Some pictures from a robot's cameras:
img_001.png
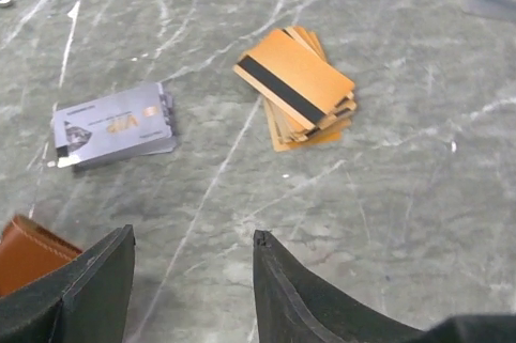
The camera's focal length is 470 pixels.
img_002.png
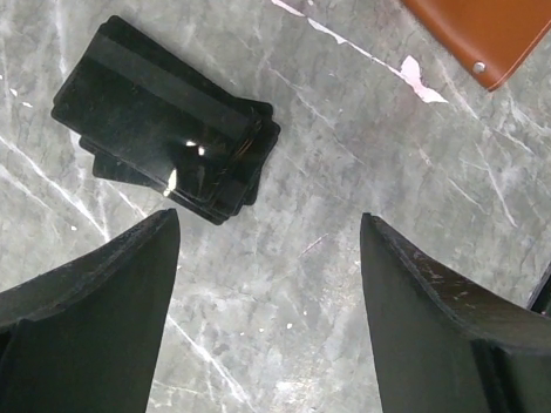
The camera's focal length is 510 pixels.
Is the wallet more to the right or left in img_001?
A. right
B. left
B. left
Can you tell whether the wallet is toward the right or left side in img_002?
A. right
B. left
A. right
